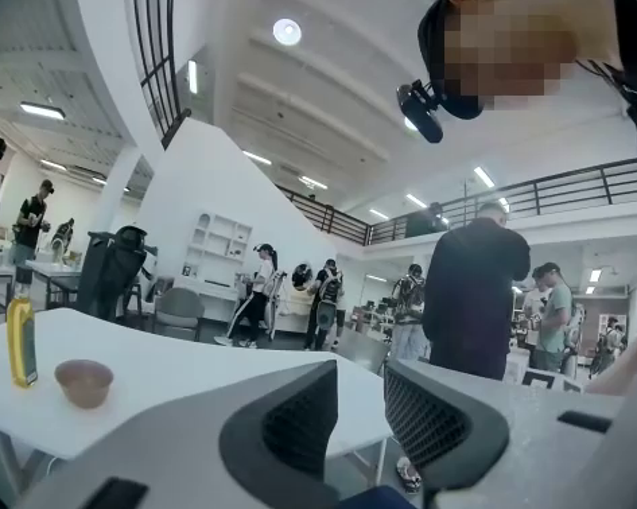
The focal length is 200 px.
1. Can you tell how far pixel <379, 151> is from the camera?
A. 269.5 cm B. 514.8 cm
B
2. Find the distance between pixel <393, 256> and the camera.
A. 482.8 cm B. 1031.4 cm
A
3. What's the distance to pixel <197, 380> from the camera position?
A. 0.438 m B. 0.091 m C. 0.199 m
A
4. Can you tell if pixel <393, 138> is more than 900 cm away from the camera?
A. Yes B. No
B
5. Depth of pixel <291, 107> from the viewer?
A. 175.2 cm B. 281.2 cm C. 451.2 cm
C
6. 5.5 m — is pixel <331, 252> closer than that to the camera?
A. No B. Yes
B
